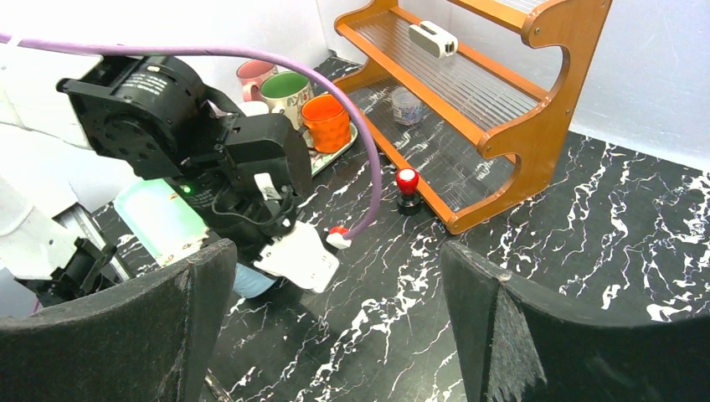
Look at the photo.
1. What distance is there between the surface at (386, 342) and the surface at (249, 27), in inches? Leave out the unit.
30
2. What distance is there between the surface at (687, 301) and the surface at (526, 324), in inches? Leave out the unit.
21
3. What distance is there between the surface at (69, 172) and the surface at (149, 69), in inches? Leave out the unit.
25
4. So how far away from us is the surface at (149, 69) in this picture, in inches? Leave out the unit.
10
